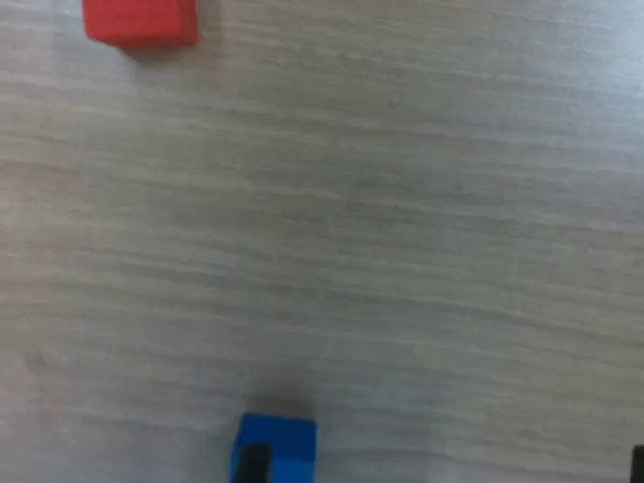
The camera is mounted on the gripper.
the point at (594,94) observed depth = 7.4 inches.
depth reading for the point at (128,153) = 7.6 inches.
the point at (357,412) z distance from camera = 8.2 inches.
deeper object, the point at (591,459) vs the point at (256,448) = The point at (591,459).
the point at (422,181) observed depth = 7.6 inches.
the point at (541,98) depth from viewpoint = 7.4 inches.
